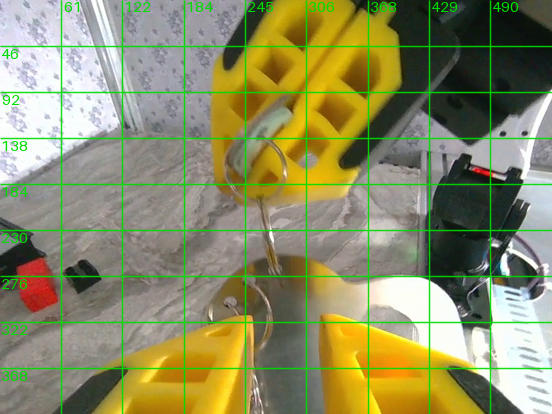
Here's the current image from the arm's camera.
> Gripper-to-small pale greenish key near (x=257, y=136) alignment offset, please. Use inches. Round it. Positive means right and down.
0, -2
